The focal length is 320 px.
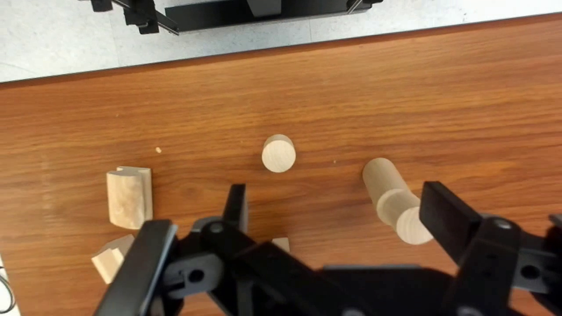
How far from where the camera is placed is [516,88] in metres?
0.29

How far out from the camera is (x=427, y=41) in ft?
0.93

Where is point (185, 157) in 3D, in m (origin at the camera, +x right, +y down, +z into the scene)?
(-0.092, -0.002, 0.312)

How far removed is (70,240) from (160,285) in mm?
312

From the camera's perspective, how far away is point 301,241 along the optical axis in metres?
0.33

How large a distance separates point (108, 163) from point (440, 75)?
1.056ft

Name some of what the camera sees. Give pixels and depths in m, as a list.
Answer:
- block [279,155]: 0.275 m
- slender wooden post [395,201]: 0.240 m

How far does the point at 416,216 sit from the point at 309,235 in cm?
13.1

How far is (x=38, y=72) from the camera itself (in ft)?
3.54

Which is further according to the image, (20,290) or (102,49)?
(102,49)

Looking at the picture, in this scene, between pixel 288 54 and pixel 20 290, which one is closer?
pixel 288 54

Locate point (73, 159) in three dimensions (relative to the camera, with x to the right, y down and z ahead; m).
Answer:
(-0.203, 0.000, 0.314)

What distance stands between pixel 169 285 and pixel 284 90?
0.22 metres

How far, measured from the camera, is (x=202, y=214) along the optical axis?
32.5cm

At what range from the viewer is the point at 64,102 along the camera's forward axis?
302mm

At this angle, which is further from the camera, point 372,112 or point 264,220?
point 264,220

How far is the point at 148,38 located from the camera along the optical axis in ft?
3.37

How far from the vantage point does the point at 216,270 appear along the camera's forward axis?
0.370 feet
